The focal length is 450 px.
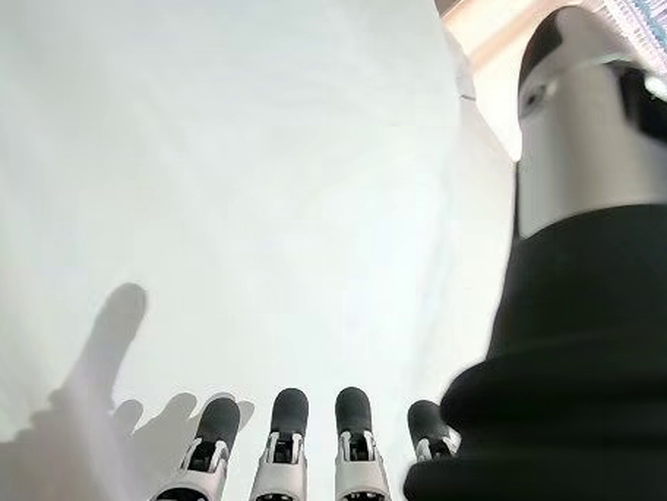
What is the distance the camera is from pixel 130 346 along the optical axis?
0.22 m

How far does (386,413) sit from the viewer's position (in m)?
0.28

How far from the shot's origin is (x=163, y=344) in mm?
228

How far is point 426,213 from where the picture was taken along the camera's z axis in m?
0.42

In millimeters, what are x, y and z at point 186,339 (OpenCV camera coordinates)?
(-79, 47, 234)

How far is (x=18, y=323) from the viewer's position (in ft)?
0.66

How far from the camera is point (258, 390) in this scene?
23.9 cm

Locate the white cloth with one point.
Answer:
(145, 157)

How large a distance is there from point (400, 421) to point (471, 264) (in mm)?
200

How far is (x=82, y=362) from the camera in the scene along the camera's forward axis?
0.21 meters

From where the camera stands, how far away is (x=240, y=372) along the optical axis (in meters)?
0.24

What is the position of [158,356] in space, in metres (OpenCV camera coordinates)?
(-0.091, 0.055, 0.226)
